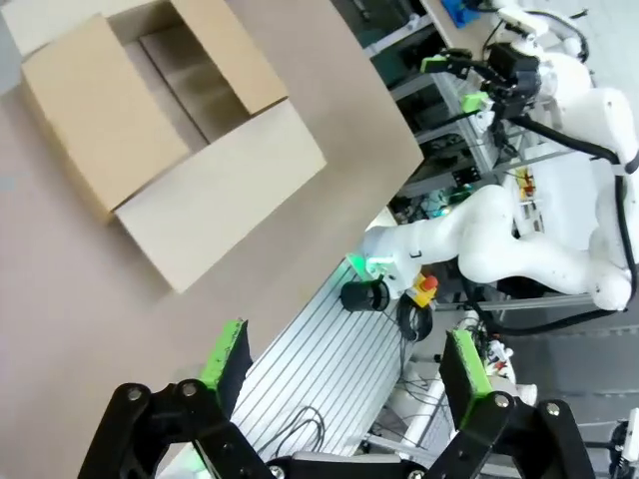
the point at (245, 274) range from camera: 604mm
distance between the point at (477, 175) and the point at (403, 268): 1119mm
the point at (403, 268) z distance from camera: 940mm
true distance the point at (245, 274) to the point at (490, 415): 546mm
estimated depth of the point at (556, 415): 83mm
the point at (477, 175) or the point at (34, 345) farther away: The point at (477, 175)
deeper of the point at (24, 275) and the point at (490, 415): The point at (24, 275)
